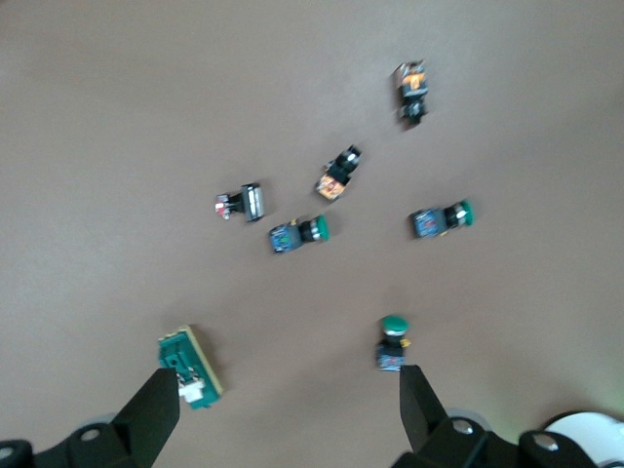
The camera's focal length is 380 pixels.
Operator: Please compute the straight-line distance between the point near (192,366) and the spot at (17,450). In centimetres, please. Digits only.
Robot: 47.4
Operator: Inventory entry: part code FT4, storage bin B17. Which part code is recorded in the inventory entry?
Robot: Part code FT4
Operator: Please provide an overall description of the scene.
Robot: Several small components, some with printed labels and some with green ends, are scattered across a plain grey-brown surface. A larger teal block-like part lies toward the lower left. Black gripper parts enter the view along the bottom edge, and a white rounded object is partly visible at the lower right.
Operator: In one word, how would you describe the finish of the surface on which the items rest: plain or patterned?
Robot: Plain
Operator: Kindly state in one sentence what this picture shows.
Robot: The picture shows a handful of small electronic-looking parts spread out on a flat surface, viewed from above with black gripper parts at the bottom of the frame.
